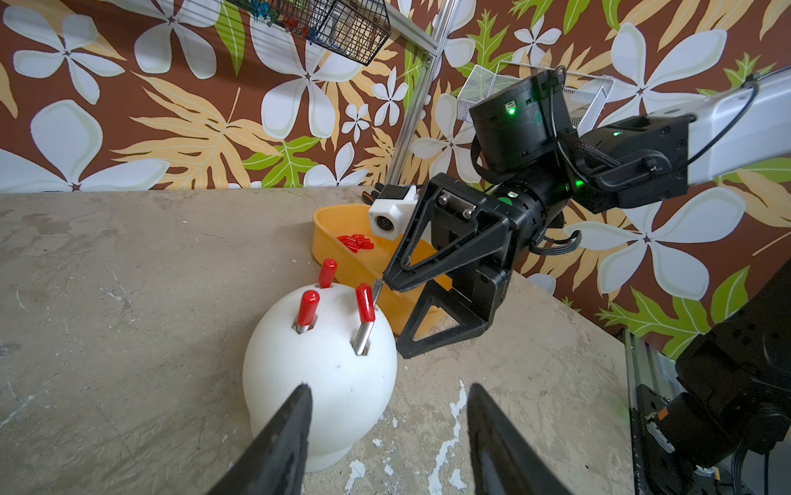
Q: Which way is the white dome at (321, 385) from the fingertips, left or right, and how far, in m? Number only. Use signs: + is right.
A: -0.044
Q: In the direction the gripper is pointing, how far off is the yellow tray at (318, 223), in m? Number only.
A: 0.307
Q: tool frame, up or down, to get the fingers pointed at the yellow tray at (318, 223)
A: down
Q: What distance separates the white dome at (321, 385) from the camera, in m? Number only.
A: 0.172
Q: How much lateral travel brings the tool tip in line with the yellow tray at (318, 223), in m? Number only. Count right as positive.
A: -0.107
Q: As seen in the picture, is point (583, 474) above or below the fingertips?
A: below
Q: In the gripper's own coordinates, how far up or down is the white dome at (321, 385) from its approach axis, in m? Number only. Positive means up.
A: -0.063
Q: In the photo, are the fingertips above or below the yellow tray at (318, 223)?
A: below
